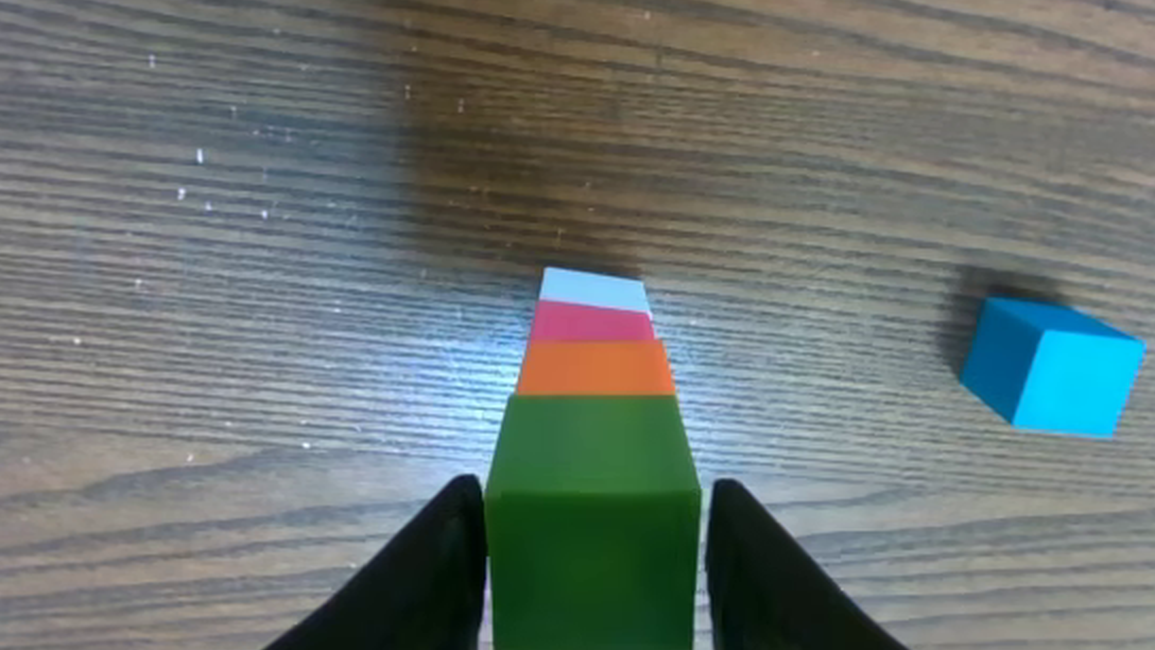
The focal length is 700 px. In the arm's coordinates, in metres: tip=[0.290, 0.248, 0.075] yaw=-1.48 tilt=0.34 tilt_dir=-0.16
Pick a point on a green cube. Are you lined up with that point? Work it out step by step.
Green cube: pixel (587, 517)
Where the gripper would land: (606, 506)
Offset right in the picture: about -0.003 m
Offset up in the picture: about 0.005 m
Picture right, in the arm's axes = (cos(yaw), sin(yaw)) = (cos(-1.48), sin(-1.48)) = (0.091, -0.996)
Picture up, in the arm's axes = (-sin(yaw), cos(yaw)) = (0.996, 0.091)
Move = offset right * picture right + offset up * picture up = -0.003 * (0.091, -0.996) + 0.005 * (0.996, 0.091) = (0.005, 0.003) m
Target = tip + move = (0.290, 0.248) + (0.005, 0.003) = (0.295, 0.251) m
Length of the move = sqrt(0.005^2 + 0.003^2) = 0.006 m
Lined up (within 0.02 m)? 0.006 < 0.02, so yes
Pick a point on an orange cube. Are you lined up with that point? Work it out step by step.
Orange cube: pixel (593, 370)
Where the gripper would land: (606, 506)
Offset right in the picture: about -0.002 m
Offset up in the picture: about 0.012 m
Picture right, in the arm's axes = (cos(yaw), sin(yaw)) = (cos(-1.48), sin(-1.48)) = (0.091, -0.996)
Picture up, in the arm's axes = (-sin(yaw), cos(yaw)) = (0.996, 0.091)
Move = offset right * picture right + offset up * picture up = -0.002 * (0.091, -0.996) + 0.012 * (0.996, 0.091) = (0.012, 0.003) m
Target = tip + move = (0.290, 0.248) + (0.012, 0.003) = (0.302, 0.251) m
Length of the move = sqrt(0.012^2 + 0.003^2) = 0.012 m
Lined up (within 0.02 m)? 0.012 < 0.02, so yes
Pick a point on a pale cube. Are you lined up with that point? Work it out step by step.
Pale cube: pixel (593, 292)
Where the gripper would land: (606, 506)
Offset right in the picture: about -0.002 m
Offset up in the picture: about 0.011 m
Picture right, in the arm's axes = (cos(yaw), sin(yaw)) = (cos(-1.48), sin(-1.48)) = (0.091, -0.996)
Picture up, in the arm's axes = (-sin(yaw), cos(yaw)) = (0.996, 0.091)
Move = offset right * picture right + offset up * picture up = -0.002 * (0.091, -0.996) + 0.011 * (0.996, 0.091) = (0.011, 0.003) m
Target = tip + move = (0.290, 0.248) + (0.011, 0.003) = (0.301, 0.251) m
Length of the move = sqrt(0.011^2 + 0.003^2) = 0.011 m
Lined up (within 0.02 m)? 0.011 < 0.02, so yes
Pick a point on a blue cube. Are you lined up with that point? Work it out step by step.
Blue cube: pixel (1052, 362)
Where the gripper would land: (606, 506)
Offset right in the picture: about 0.107 m
Offset up in the picture: about -0.006 m (measured parallel to the ground, though from here the point appears above the landing spot)
Picture right, in the arm's axes = (cos(yaw), sin(yaw)) = (cos(-1.48), sin(-1.48)) = (0.091, -0.996)
Picture up, in the arm's axes = (-sin(yaw), cos(yaw)) = (0.996, 0.091)
Move = offset right * picture right + offset up * picture up = 0.107 * (0.091, -0.996) + (-0.006) * (0.996, 0.091) = (0.004, -0.107) m
Target = tip + move = (0.290, 0.248) + (0.004, -0.107) = (0.294, 0.141) m
Length of the move = sqrt(0.004^2 + (-0.107)^2) = 0.107 m
Lined up (within 0.02 m)? 0.107 >= 0.02, so no
